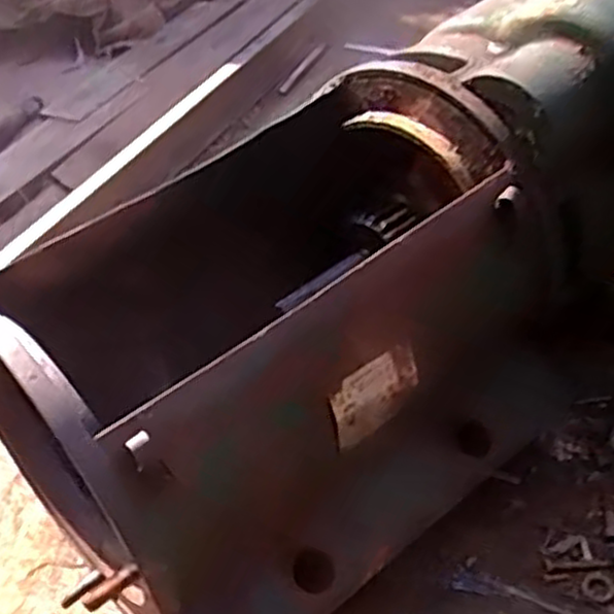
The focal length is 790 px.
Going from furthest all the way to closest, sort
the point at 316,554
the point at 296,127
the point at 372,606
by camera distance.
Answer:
the point at 296,127 > the point at 372,606 > the point at 316,554

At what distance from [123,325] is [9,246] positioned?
23.21 inches

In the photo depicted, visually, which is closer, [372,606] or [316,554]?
[316,554]

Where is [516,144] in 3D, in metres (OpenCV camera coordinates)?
(0.204, -0.157, 0.819)

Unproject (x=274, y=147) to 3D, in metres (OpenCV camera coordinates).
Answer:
(-0.041, -0.186, 0.952)

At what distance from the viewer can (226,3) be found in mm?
2093

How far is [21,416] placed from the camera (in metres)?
0.831

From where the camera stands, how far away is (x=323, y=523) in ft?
2.437

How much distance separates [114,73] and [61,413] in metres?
1.357

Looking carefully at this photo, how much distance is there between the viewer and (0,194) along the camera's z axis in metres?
1.481

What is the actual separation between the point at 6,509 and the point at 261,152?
547 mm

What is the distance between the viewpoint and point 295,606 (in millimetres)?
719

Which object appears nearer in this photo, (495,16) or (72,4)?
(495,16)

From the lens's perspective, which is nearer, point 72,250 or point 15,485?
point 72,250

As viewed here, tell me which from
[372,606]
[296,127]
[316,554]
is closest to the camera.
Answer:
[316,554]

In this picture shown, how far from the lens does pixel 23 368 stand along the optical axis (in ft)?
1.849

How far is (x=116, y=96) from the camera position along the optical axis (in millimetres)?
1725

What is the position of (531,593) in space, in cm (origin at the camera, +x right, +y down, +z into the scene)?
(23.2, 29.9, 81.9)

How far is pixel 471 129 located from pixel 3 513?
71.0 cm

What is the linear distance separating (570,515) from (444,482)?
0.168 meters

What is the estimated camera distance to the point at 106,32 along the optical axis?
1952 mm

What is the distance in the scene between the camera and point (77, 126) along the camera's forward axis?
1657 mm

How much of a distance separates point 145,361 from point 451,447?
344mm
